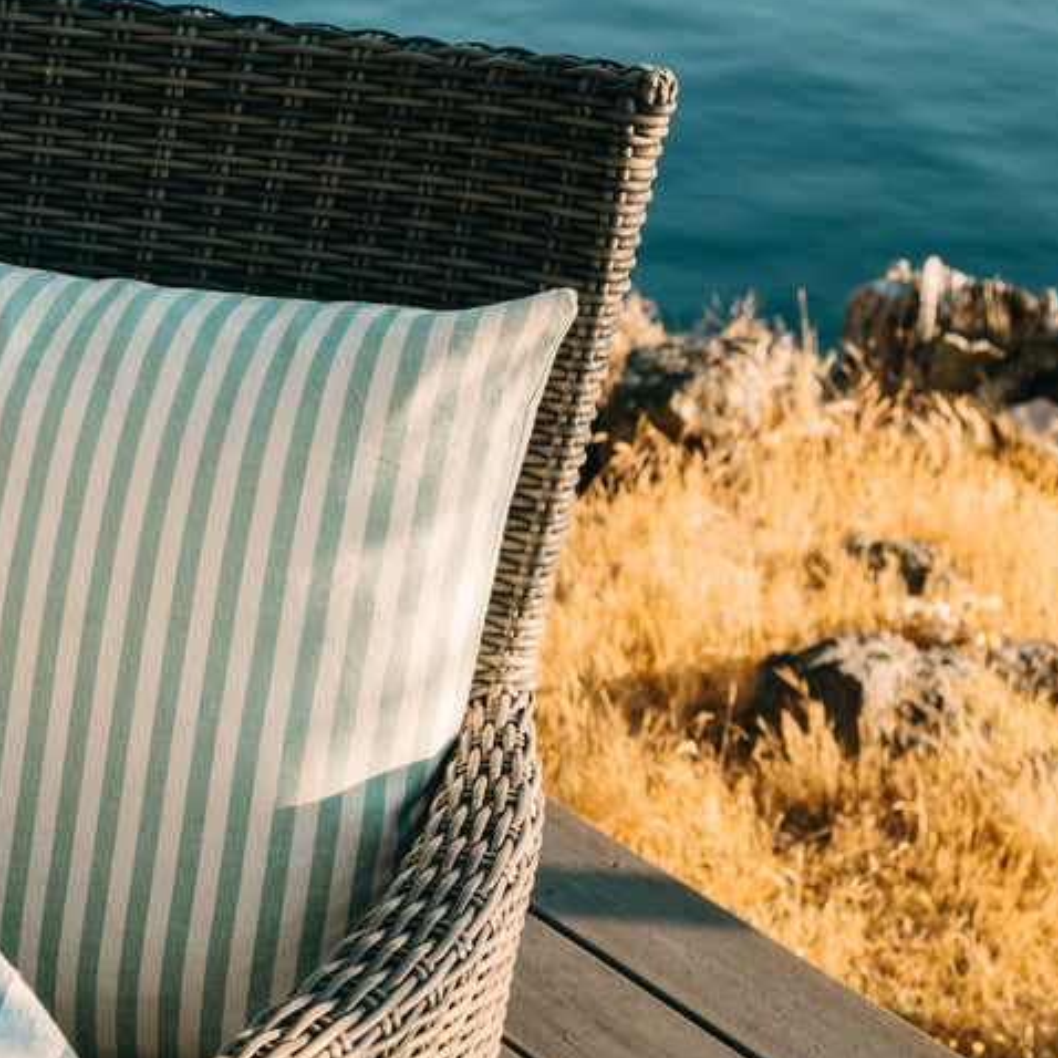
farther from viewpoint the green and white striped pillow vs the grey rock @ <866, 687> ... The grey rock
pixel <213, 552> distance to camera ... 5 feet
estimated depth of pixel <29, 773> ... 5 feet
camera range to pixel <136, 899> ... 5 feet
